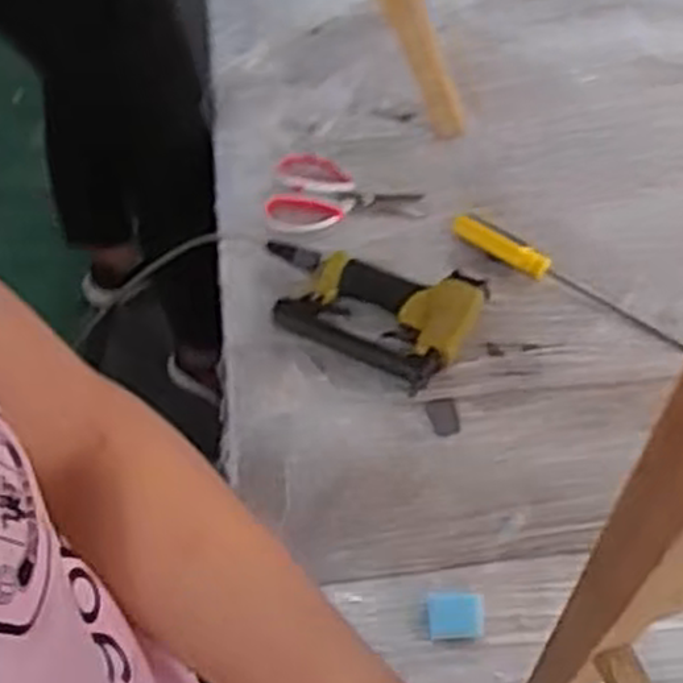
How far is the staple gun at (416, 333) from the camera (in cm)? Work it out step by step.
Opposite edges: (265, 246), (486, 284)
Actual size across the line of sight ≈ 23.1 cm
Apparent size = √((486 − 265)² + (284 − 246)²) = 224 px
Focal length ≈ 1000 px
Depth = focal length × actual size ÷ apparent size = 1000 × 23.1 ÷ 224 = 103.1 cm
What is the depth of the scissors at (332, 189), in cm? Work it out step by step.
Opposite edges: (267, 198), (423, 198)
Actual size across the line of sight ≈ 18.0 cm
Apparent size = 423 − 267 = 156 px
Depth = focal length × actual size ÷ apparent size = 1000 × 18.0 ÷ 156 = 115.4 cm
